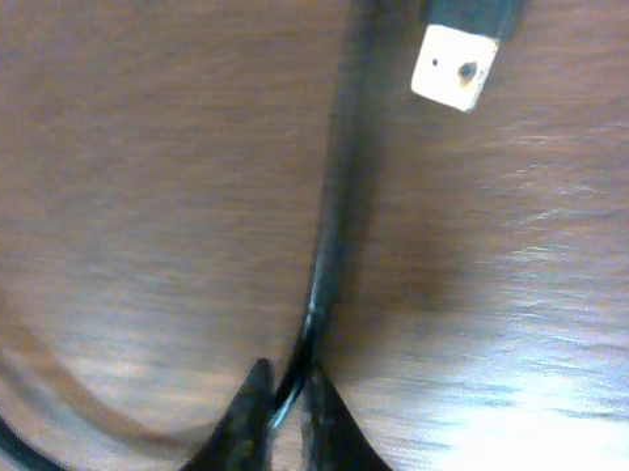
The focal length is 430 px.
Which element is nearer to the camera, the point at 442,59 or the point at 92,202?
the point at 442,59

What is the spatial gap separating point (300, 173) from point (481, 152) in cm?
3.8

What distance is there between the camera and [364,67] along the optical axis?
0.090 m

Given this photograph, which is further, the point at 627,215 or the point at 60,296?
the point at 60,296

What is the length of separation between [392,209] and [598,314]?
0.047 metres

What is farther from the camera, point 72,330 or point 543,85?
point 72,330

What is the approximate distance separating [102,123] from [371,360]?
88 millimetres

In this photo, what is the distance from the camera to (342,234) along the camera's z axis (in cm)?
9.7

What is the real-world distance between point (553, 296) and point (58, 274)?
12.3 centimetres

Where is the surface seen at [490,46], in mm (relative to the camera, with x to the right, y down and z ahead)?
(35, -38, 86)

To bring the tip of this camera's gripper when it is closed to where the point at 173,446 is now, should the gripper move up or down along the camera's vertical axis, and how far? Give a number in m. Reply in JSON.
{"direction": "down", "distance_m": 0.024}

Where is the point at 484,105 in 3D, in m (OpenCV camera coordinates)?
(0.034, -0.027, 0.088)

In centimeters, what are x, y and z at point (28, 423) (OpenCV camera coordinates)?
(-8.7, 5.7, 12.4)

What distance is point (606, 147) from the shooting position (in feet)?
0.280

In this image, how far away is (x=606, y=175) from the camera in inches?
3.39

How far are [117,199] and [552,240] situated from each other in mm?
101

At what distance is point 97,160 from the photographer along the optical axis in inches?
4.16

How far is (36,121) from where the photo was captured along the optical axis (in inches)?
4.21

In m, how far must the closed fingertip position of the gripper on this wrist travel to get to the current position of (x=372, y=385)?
0.020

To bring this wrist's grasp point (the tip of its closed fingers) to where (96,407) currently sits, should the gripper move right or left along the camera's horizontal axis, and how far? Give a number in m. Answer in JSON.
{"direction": "left", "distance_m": 0.057}

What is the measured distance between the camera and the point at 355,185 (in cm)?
9.5

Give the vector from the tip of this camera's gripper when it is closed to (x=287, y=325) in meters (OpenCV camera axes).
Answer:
(-0.001, -0.013, 0.009)

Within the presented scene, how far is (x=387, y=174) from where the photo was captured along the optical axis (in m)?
0.093

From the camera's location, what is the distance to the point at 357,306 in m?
0.100
